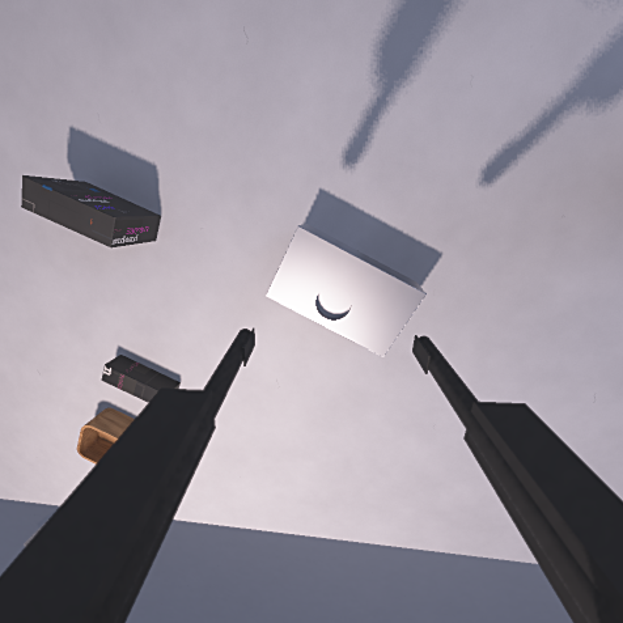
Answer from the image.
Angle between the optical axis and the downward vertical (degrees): 21
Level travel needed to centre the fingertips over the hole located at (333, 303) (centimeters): 1.1
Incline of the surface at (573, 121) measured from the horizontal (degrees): 0
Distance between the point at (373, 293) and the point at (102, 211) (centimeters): 22.8
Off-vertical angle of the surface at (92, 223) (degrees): 90
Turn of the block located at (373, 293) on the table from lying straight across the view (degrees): 26
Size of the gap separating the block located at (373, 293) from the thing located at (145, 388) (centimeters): 17.7
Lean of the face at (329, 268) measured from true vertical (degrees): 90
